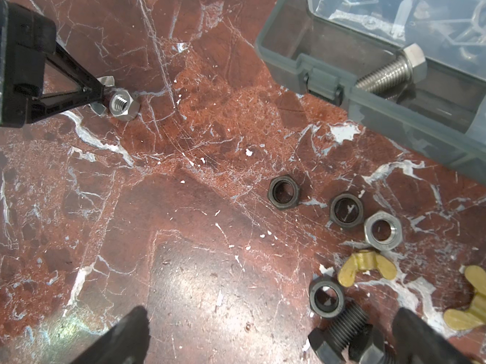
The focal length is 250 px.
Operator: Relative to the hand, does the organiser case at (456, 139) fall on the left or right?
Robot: right
